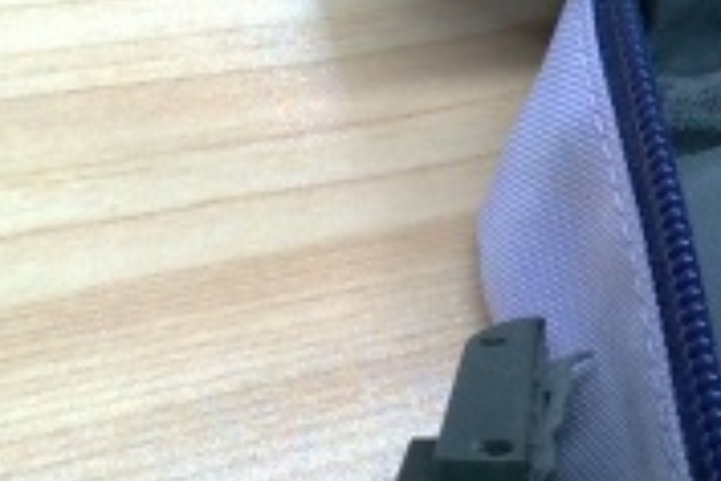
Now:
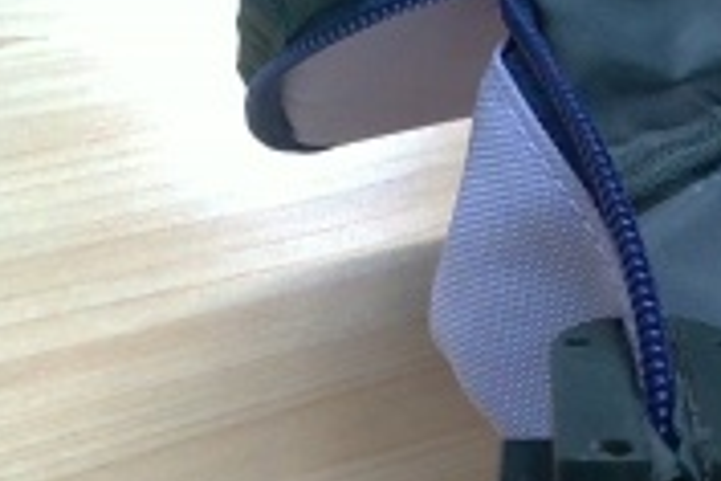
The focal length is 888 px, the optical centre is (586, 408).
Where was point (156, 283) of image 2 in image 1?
[50, 206]
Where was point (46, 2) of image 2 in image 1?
out of view
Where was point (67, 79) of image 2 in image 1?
out of view
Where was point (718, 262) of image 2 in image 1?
moved
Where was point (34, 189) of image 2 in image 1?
out of view
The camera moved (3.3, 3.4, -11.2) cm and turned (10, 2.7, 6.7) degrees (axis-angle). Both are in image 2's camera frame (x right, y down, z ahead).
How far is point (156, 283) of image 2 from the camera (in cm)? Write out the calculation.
In image 1: (50, 206)
Lens distortion: small
Corrected for the turn = (50, 206) rotated by (-10, -2.7, -6.7) degrees = (-10, 427)
Disparity in x = -10 - 156 = -166 px
Pixels from centre = -10 - 586 = -596 px
Depth = (focal length * move right - pixels from centre * move ahead) / disparity = (888 * 3.3 - (-596) * (-11.2)) / (-166) = (2930.4 - 6675.2) / (-166) = -3744.8 / (-166) = 22.6 cm
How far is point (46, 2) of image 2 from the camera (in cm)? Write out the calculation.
In image 1: out of view, so can't triangulate
Depth ≈ 28.1 cm
